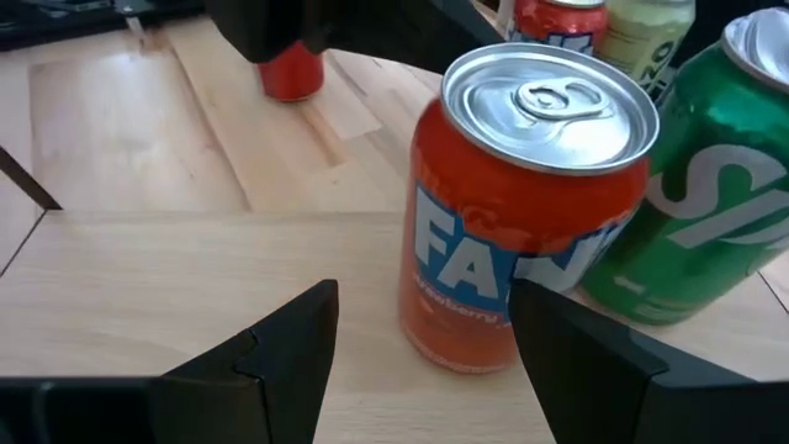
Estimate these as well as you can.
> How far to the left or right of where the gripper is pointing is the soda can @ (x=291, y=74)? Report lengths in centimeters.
left: 10.0 centimeters
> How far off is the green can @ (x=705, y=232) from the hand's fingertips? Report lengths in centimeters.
10.5 centimeters
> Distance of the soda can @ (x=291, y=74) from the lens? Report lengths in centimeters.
35.5 centimeters
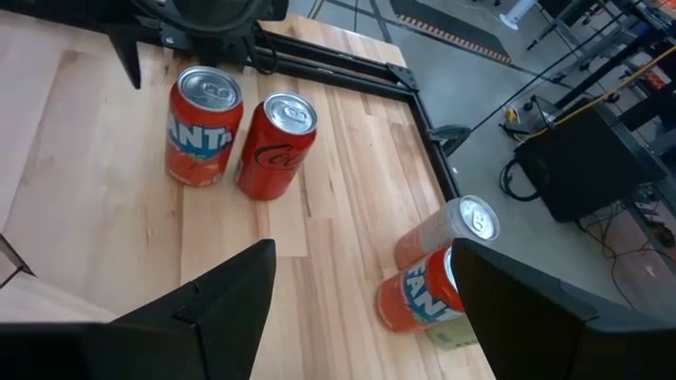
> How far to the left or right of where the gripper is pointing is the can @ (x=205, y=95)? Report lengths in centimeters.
left: 12.4 centimeters
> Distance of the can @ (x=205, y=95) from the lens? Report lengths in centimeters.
29.7 centimeters
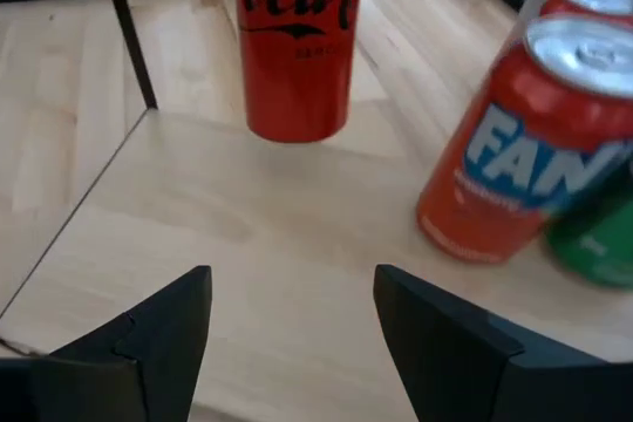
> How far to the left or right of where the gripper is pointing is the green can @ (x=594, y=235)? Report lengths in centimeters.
right: 16.7 centimeters
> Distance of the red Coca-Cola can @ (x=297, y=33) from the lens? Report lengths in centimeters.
18.7 centimeters
